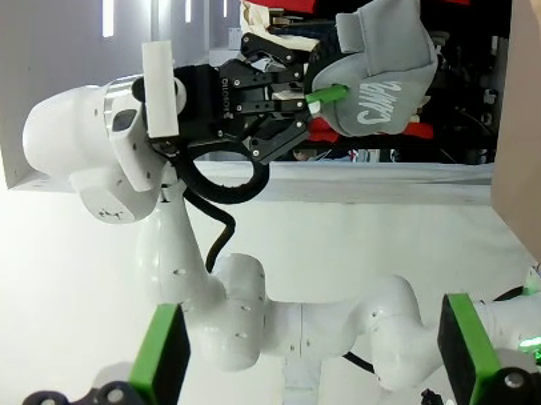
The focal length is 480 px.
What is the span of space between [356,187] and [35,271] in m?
1.579

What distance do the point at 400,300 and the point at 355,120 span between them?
1.795 ft

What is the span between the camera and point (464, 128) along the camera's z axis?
2733mm

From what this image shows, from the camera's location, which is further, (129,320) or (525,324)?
(129,320)

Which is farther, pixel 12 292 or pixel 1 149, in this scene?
pixel 12 292

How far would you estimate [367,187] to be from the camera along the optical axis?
6.822 ft

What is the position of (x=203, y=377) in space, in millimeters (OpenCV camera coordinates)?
(-335, 852, 2241)

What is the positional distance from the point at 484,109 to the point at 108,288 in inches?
98.92

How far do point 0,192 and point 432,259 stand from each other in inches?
77.50

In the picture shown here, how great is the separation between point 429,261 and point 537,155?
1325mm

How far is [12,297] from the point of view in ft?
7.398

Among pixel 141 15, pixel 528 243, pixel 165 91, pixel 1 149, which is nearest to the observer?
pixel 165 91

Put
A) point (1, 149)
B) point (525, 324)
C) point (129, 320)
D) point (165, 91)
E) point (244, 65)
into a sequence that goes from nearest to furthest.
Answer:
1. point (165, 91)
2. point (244, 65)
3. point (525, 324)
4. point (1, 149)
5. point (129, 320)

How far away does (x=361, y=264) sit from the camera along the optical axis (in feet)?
6.603

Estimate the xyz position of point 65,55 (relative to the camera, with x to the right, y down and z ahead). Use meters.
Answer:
(-1.156, -0.801, 2.457)

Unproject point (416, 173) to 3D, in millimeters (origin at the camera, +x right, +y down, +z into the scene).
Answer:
(685, -131, 2202)

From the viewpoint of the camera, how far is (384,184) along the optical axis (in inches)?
82.64

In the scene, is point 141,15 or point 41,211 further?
point 141,15

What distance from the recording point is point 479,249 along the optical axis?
1972mm

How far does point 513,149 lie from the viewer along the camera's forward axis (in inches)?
32.73

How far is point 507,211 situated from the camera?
86.7 centimetres

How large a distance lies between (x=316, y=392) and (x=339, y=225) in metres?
0.881

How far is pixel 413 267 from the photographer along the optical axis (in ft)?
6.591
